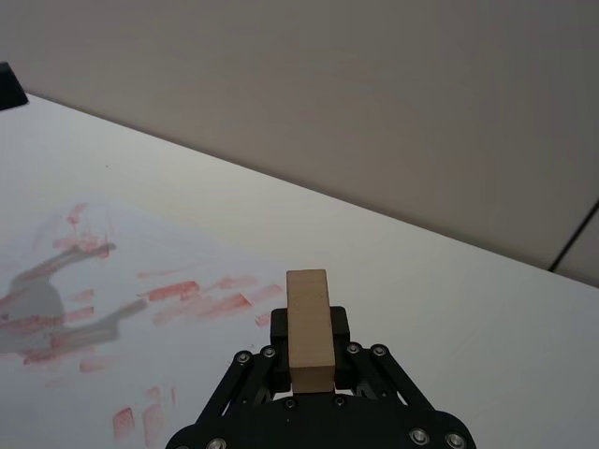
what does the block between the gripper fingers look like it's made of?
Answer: Light-coloured wood
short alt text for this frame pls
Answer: Gripper holding block over red-marked white surface
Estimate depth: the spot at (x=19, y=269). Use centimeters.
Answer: 33.0 cm
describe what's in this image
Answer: A black gripper holds a small rectangular block over a white surface with scattered reddish smears and a gripper-shaped shadow on the left, with a plain greyish wall behind.
